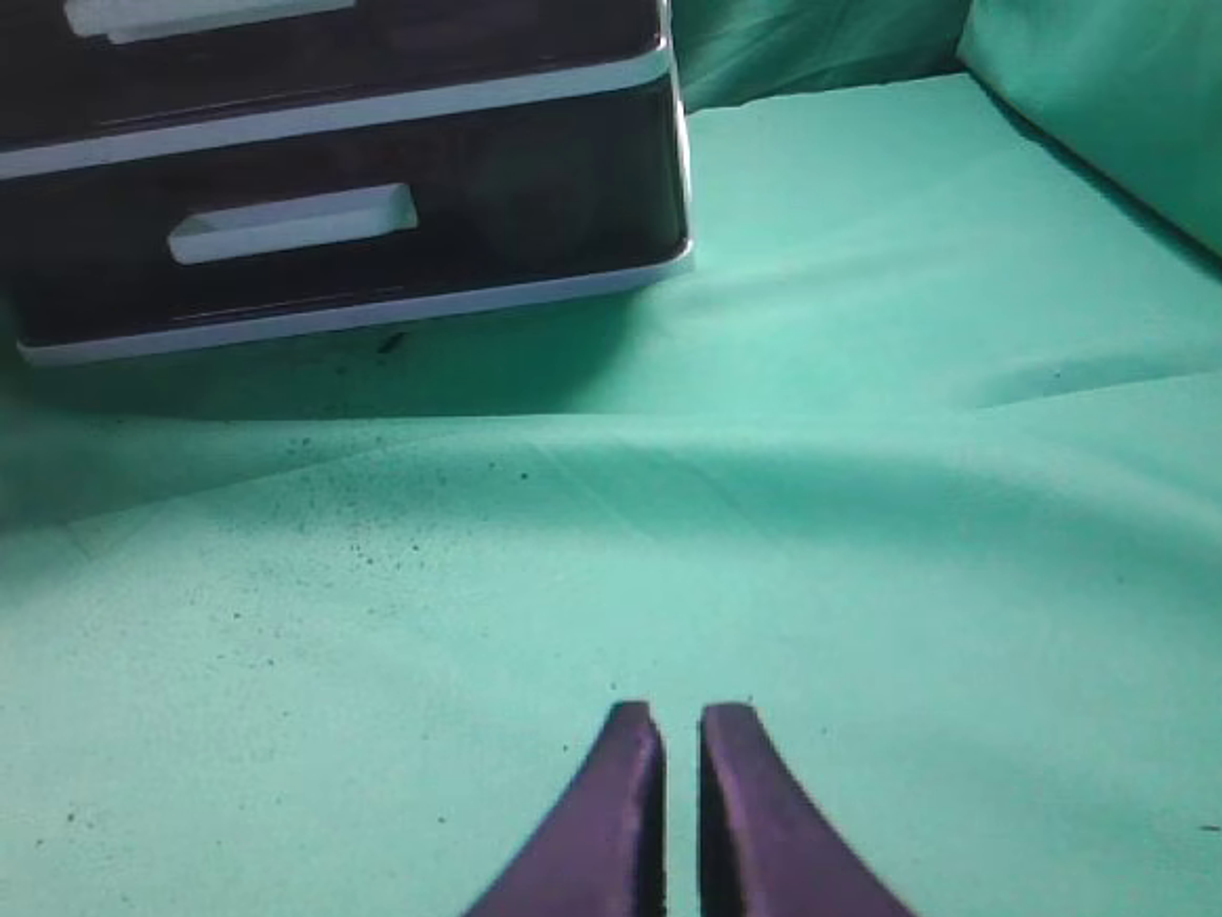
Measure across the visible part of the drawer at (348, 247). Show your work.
True size ≈ 7.6 cm
Edge pixels: (331, 132), (360, 322)
Size in the image = √((360 - 331)² + (322 - 132)²) = 192 px
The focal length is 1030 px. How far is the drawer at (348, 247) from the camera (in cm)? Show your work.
Depth = focal length · true size / size in the image = 1030 · 7.6 / 192 = 40.8 cm
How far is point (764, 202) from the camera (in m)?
0.482
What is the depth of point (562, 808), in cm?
9.0
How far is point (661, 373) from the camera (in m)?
0.372
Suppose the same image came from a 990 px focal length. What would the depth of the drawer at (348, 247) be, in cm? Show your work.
Depth = focal length · true size / size in the image = 990 · 7.6 / 192 = 39.2 cm
